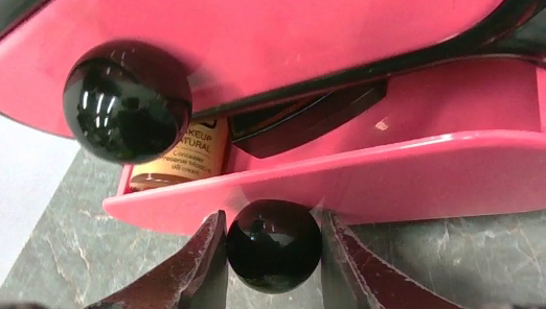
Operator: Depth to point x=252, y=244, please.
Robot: 0.130 m
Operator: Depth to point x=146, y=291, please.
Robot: 0.084 m
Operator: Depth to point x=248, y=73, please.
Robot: 0.111 m
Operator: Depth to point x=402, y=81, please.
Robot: 0.155 m
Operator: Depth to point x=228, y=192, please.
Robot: 0.145 m
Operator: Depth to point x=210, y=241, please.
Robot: 0.115 m
